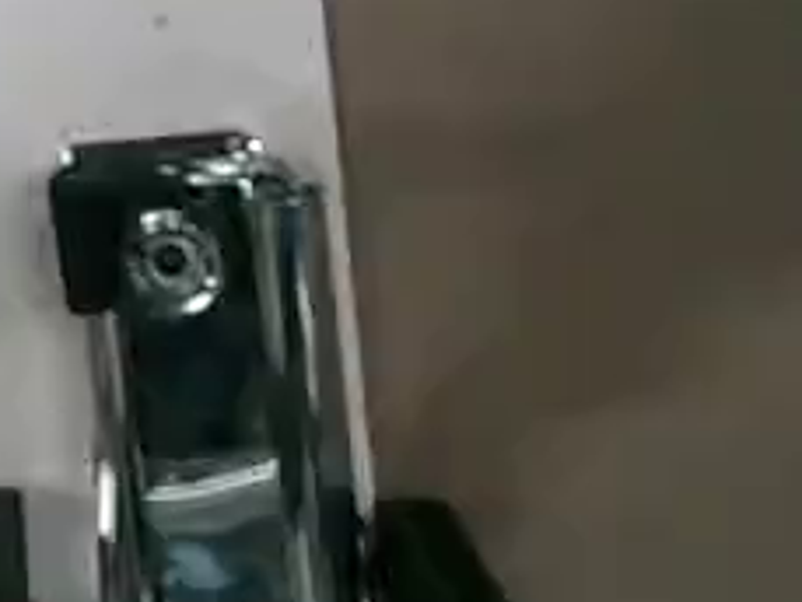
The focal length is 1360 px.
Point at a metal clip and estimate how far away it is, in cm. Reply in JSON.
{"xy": [190, 243], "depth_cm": 13.7}
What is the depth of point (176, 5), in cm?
14.3
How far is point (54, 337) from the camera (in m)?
0.149
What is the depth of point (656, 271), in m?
0.144
